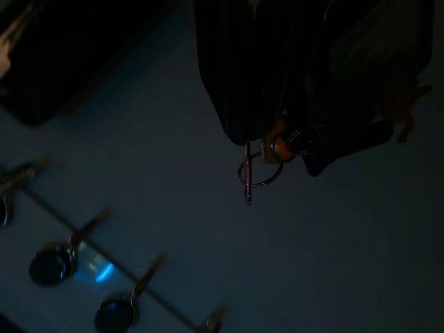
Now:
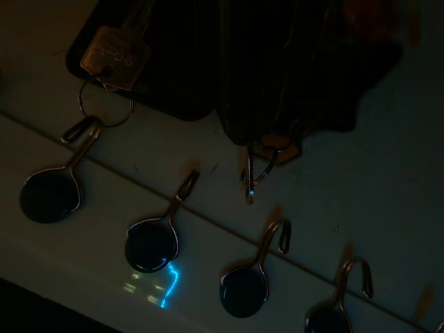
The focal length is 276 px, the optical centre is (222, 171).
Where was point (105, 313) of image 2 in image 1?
out of view
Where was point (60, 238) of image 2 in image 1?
out of view
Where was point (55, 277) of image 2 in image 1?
out of view
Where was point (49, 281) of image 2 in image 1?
out of view
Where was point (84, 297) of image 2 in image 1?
out of view
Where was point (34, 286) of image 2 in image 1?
out of view
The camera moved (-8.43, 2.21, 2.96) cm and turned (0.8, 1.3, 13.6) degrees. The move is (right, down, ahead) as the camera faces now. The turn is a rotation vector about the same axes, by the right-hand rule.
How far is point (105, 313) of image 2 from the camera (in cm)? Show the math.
Same point in image 1: out of view, so can't triangulate
Depth by eye ~ 12.4 cm
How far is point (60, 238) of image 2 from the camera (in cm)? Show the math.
Same point in image 1: out of view, so can't triangulate
Depth by eye ~ 12.1 cm
